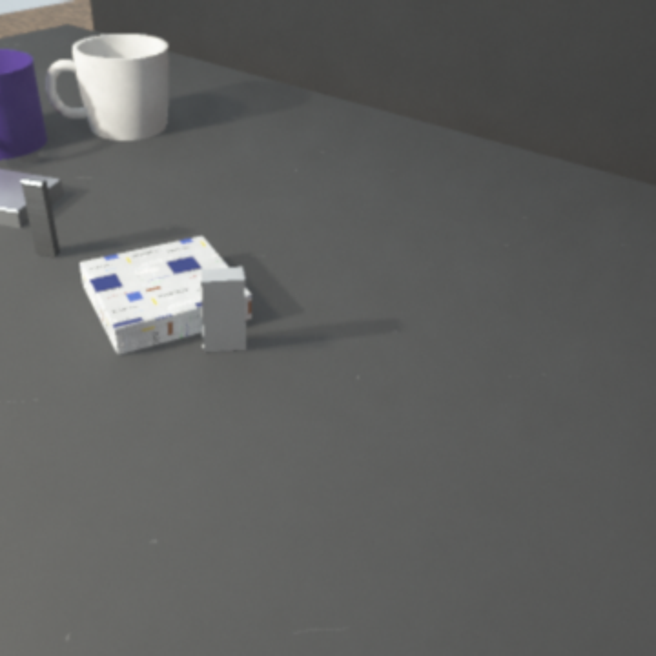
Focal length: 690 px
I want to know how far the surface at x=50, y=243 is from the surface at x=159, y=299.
About 5.0 in
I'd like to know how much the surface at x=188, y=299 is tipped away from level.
About 2 degrees
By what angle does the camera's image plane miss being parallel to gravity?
About 36 degrees
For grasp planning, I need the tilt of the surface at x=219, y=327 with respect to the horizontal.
About 90 degrees
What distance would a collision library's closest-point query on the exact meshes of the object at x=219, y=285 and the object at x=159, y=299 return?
About 0.3 in
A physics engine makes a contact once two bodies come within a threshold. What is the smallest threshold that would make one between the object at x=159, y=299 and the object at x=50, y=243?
About 2.0 in
